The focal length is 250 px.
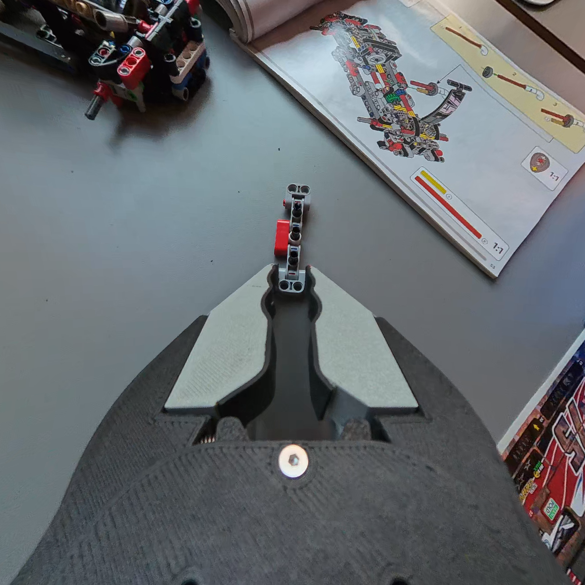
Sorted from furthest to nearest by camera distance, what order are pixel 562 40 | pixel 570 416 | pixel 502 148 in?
pixel 562 40 > pixel 502 148 > pixel 570 416

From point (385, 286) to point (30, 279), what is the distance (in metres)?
0.204

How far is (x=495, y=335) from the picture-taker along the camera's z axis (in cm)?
16.3

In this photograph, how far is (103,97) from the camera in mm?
150

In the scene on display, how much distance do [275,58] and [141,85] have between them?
0.103 metres

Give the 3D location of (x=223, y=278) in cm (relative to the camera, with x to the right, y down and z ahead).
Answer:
(-4.1, -0.8, 14.7)

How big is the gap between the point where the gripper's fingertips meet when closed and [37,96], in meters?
0.198

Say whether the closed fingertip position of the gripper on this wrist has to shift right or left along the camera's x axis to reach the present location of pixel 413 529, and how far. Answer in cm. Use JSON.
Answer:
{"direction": "right", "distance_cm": 2.1}

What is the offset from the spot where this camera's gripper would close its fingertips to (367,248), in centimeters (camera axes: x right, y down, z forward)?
(5.1, -1.5, 1.3)

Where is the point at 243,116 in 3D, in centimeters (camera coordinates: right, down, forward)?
(-3.5, -12.7, 17.7)

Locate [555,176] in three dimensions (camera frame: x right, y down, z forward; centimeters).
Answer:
(21.5, -9.5, 20.1)

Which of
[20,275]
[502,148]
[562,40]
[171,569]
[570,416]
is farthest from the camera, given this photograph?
[562,40]

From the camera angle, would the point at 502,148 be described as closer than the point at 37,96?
No

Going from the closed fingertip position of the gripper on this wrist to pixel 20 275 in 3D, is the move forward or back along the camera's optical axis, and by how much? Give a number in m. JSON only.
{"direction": "back", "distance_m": 0.021}

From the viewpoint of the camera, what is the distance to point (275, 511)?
0.141 ft

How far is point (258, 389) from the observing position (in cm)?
7.0

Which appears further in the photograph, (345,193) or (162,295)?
(345,193)

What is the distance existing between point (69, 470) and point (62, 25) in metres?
0.238

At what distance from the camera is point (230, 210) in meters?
0.159

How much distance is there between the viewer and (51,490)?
113mm

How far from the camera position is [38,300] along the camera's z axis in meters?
0.131

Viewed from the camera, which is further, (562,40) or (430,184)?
(562,40)

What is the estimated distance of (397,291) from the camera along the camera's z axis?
0.161 meters

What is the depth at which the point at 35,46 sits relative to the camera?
15.1cm

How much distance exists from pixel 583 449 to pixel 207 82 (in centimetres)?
35.0

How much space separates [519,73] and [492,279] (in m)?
0.207

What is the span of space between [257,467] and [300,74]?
0.804ft
